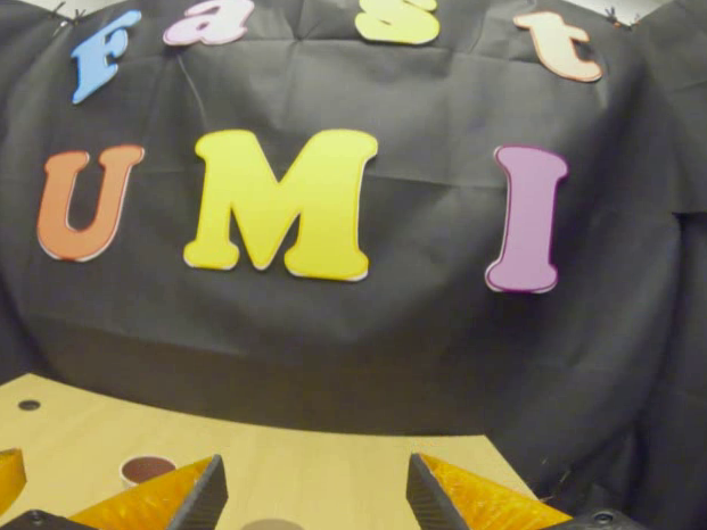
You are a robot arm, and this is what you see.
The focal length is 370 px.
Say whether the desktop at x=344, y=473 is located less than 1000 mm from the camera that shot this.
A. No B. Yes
B.
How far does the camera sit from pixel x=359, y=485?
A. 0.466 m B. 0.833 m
A.
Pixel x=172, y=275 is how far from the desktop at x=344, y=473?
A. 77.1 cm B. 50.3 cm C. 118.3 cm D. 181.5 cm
B.
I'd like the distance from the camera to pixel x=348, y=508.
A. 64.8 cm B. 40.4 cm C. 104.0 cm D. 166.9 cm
B.
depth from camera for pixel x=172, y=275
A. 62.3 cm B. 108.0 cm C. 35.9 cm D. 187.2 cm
A.
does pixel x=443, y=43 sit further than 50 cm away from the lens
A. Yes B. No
A.
